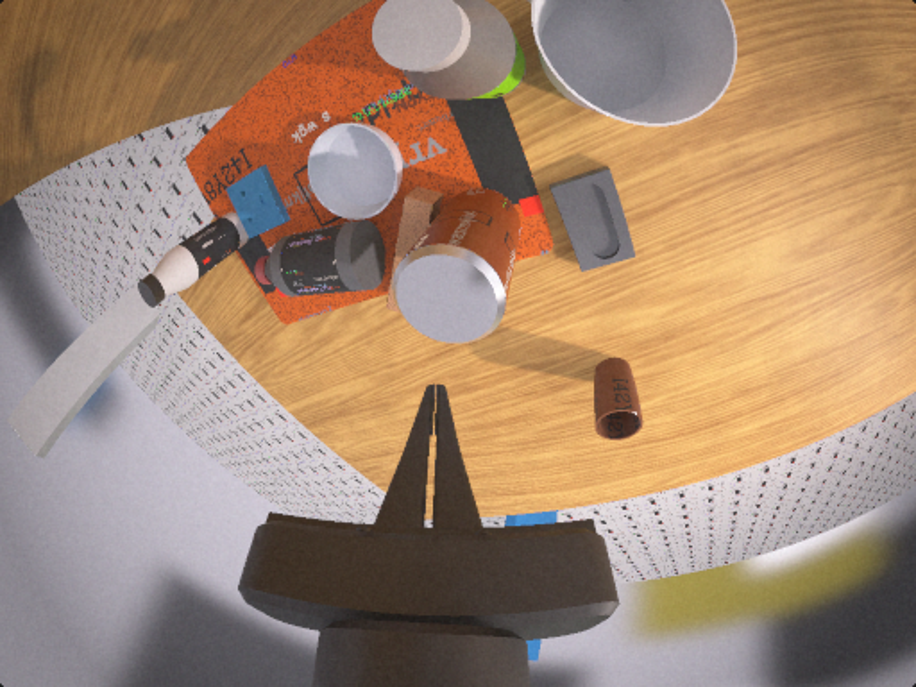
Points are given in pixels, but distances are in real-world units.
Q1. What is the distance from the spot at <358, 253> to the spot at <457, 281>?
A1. ~0.129 m.

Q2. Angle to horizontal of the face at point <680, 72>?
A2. ~89 deg.

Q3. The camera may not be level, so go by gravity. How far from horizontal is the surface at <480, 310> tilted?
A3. ~0 deg.

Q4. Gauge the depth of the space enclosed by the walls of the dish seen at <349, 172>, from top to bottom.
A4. ~0.021 m.

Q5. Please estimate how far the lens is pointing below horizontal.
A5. ~48 deg.

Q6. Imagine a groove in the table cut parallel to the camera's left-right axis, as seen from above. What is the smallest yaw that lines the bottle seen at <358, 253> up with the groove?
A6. ~10 deg.

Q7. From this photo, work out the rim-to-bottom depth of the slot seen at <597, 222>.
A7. ~0.005 m.

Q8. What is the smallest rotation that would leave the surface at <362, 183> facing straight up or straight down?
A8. ~0 deg.

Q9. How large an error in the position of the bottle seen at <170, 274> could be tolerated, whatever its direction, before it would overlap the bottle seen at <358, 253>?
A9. ~0.043 m.

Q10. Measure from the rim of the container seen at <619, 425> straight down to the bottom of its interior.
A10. ~0.071 m.

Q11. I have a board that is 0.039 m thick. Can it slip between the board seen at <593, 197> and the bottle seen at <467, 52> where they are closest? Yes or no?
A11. Yes.

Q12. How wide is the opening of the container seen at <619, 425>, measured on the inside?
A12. ~0.041 m.

